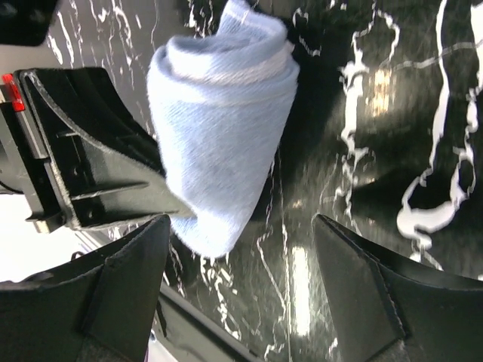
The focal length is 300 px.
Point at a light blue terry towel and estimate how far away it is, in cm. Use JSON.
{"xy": [222, 88], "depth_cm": 11.8}
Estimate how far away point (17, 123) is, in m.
0.166
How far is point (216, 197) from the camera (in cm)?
15.5
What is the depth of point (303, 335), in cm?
21.6
